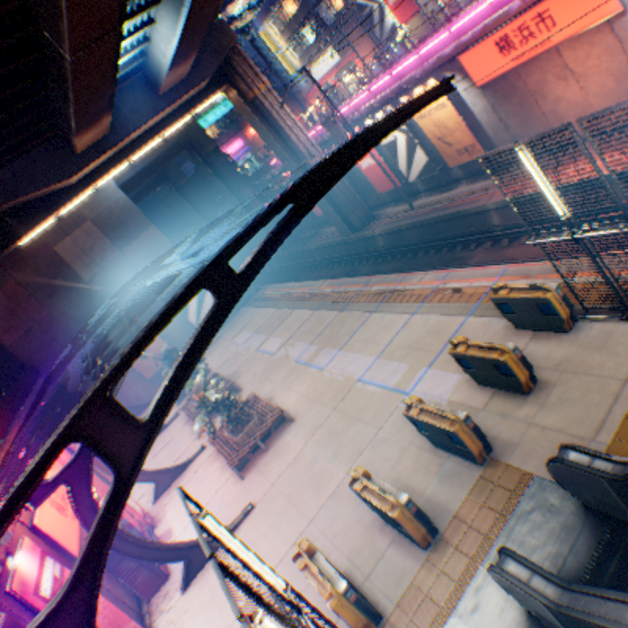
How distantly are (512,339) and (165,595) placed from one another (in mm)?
12710

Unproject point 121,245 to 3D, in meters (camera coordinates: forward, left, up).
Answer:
(36.10, 13.61, 5.07)

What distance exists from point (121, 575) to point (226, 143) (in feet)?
177

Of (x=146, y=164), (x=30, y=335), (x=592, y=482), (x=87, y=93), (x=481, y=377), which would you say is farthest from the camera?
(x=146, y=164)

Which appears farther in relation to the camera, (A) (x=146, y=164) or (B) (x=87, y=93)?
(A) (x=146, y=164)

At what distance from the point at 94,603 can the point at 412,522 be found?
559 centimetres

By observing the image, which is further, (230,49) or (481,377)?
(230,49)

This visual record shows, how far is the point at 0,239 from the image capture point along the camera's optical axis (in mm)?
25651

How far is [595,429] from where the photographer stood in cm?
977

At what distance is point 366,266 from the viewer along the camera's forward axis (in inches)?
1215

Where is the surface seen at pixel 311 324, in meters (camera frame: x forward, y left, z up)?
(25.66, 0.06, -0.37)

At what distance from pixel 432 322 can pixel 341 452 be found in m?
5.33

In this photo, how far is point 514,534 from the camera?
9462mm

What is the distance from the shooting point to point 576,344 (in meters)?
11.7

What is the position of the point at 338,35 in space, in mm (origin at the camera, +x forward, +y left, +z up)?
(43032, -2258, 25474)

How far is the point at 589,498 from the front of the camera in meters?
8.55

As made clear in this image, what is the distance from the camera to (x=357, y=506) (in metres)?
13.1

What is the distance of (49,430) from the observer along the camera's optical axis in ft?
67.6

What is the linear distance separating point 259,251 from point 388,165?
22.9 m

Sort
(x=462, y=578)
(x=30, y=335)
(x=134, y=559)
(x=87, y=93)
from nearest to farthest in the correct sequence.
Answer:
(x=462, y=578)
(x=134, y=559)
(x=87, y=93)
(x=30, y=335)

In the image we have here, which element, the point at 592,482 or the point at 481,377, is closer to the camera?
the point at 592,482

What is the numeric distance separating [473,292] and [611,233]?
731 cm

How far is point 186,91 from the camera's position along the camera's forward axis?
90.0 feet
